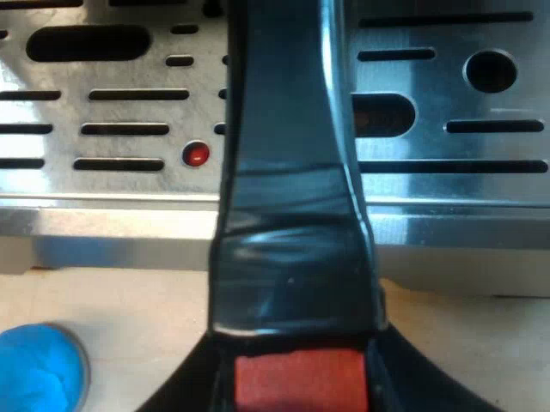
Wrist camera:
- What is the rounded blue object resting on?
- It is resting on the pale, light-coloured counter surface.
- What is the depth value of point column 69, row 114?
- 0.220 metres
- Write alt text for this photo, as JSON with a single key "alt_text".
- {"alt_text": "Close-up of a glossy black handle-like object in front of a slotted metal tray, with a rounded blue object on a pale counter at the lower left."}
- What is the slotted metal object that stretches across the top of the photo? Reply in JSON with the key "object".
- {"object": "metal drip tray"}
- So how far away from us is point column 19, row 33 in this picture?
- 0.237 metres
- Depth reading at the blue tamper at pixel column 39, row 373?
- 0.202 metres
